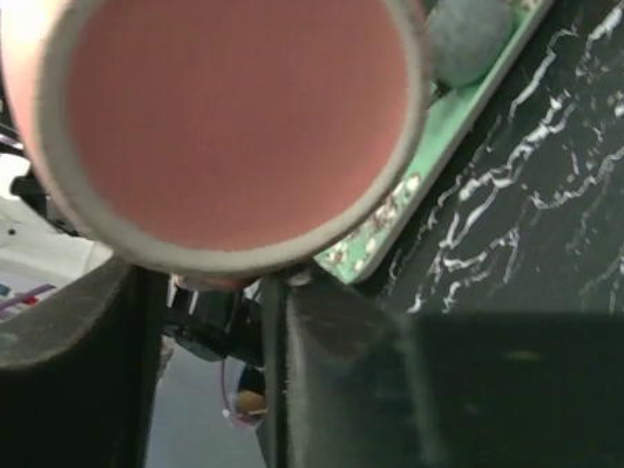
**Question:** Is the mug located at [468, 8] sitting left or right of the fingertips?
**Answer:** right

**Question:** I'd like the distance from the camera to the mug located at [468, 8]. Report lengths in cm.
**Answer:** 48.5 cm

